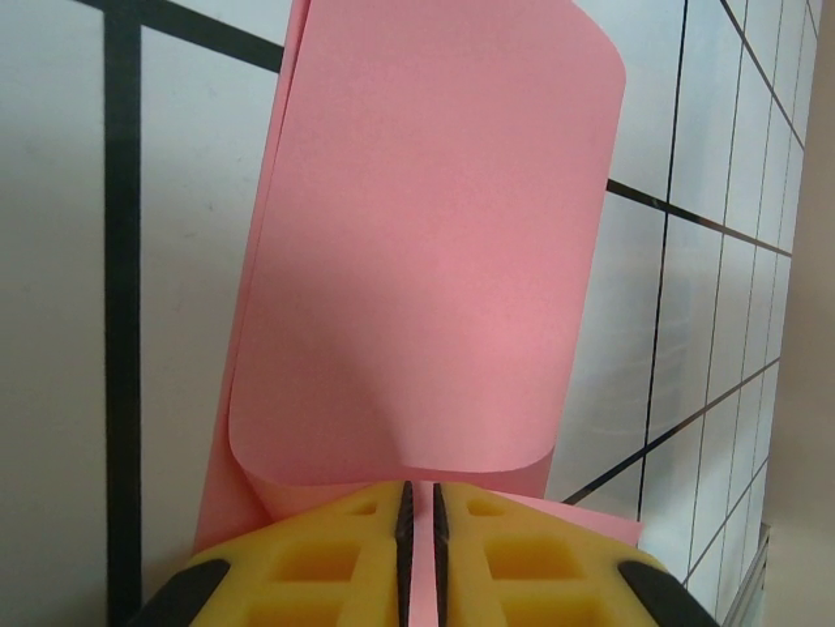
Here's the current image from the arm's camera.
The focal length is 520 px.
How far to the side of the end effector does the paper seen at (441, 137) lie? Use millimeters. Return JSON. Use signs: + is left. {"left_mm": -4}
Teleop check — nudging the hand 20 mm forward, would it still be short of the paper seen at (441, 137)? Return JSON. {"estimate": true}
